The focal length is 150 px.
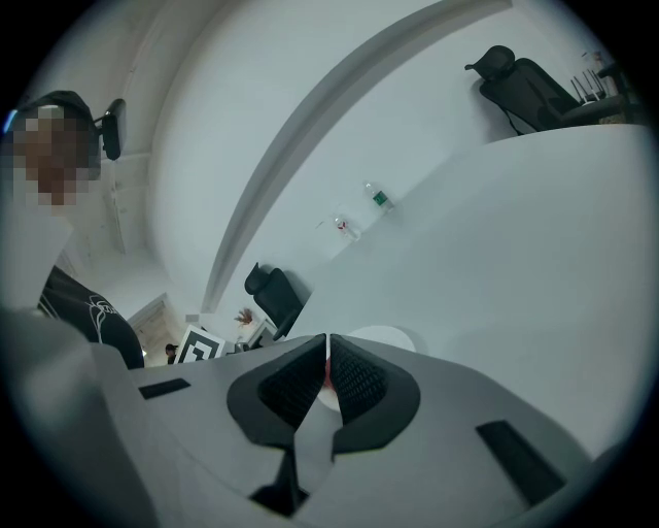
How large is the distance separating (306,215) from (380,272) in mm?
741

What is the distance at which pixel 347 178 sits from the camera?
0.82 m

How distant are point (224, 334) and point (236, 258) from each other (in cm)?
180.1

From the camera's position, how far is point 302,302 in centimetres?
138.4

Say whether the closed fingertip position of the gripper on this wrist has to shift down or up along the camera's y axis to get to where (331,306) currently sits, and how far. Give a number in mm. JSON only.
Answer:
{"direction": "down", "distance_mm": 77}

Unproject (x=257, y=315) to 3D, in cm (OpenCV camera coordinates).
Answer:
(-81.9, 60.6, 166.6)

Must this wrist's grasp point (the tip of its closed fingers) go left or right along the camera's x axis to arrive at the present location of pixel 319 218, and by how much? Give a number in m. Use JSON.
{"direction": "left", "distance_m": 0.051}

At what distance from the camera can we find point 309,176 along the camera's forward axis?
2.810 feet

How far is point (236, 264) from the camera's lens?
1348mm

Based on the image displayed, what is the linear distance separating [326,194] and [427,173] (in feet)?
1.91

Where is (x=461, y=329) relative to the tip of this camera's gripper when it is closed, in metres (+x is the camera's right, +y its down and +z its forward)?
(0.140, 0.014, 0.014)

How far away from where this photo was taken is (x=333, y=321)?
36.9 centimetres

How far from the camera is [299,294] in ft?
4.39

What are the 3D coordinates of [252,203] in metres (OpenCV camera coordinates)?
(-0.539, -0.418, 1.005)

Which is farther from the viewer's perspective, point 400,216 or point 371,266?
point 400,216

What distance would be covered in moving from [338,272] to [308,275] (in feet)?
1.87

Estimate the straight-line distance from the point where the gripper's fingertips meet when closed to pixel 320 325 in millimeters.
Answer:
320

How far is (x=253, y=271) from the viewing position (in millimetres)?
1212

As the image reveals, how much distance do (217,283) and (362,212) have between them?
5.632 ft

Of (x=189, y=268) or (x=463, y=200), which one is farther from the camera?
(x=189, y=268)

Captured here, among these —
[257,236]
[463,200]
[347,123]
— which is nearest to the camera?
[463,200]

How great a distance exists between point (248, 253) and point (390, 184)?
1.18 meters

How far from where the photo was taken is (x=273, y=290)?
1.23 m

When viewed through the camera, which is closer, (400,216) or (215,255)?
(400,216)

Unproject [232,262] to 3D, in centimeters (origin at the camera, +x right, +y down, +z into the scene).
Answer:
(-91.8, -0.2, 134.8)

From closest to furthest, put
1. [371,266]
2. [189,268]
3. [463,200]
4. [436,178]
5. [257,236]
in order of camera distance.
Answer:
[463,200], [371,266], [436,178], [257,236], [189,268]

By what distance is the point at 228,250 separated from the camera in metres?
1.27
